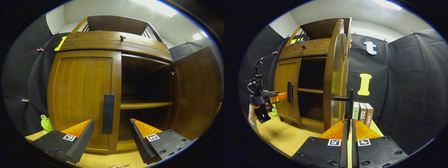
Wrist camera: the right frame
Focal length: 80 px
> Please determine whether the point at (369, 85) is closer to the camera than the point at (296, 94).
No.
> Say the depth of the point at (403, 125). I need it in centimeters.
It's about 44.0 centimeters away.
> What is the distance between the camera and the point at (312, 70), in centimeters?
Estimated at 78.0 centimeters.
> How far does the point at (375, 42) lie from the point of view of this shot, in centimeters?
Approximately 96.3 centimeters.
